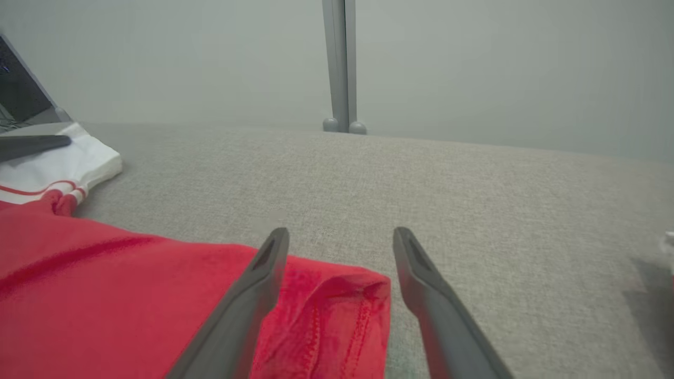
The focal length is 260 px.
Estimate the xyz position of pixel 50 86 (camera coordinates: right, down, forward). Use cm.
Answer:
(-93.6, -40.7, 80.6)

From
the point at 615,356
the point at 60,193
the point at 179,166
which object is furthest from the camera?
the point at 179,166

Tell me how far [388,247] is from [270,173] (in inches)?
5.06

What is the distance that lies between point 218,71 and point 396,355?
701 mm

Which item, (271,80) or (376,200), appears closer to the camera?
(376,200)

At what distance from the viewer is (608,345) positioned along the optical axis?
0.11 metres

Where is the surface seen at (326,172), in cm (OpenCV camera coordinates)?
(-0.8, -3.3, 22.9)

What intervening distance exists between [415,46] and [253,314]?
52.0 centimetres

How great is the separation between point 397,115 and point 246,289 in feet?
1.79

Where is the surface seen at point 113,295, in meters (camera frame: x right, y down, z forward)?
(-0.118, 0.046, 0.136)

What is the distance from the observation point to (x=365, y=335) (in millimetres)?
119

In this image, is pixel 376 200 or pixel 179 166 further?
pixel 179 166

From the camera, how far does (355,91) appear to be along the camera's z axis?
542 millimetres

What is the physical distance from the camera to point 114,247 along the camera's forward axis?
155 millimetres

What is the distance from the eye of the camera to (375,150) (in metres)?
0.27

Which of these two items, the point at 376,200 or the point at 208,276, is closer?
the point at 208,276

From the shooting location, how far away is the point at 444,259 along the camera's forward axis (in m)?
0.15

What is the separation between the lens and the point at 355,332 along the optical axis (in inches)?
4.72

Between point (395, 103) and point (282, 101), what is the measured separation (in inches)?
10.52

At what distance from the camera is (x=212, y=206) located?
20.1 cm

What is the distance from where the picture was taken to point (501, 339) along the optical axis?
0.12m

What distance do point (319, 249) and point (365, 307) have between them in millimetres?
50

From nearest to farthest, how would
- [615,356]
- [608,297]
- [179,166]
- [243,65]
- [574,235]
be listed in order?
[615,356]
[608,297]
[574,235]
[179,166]
[243,65]
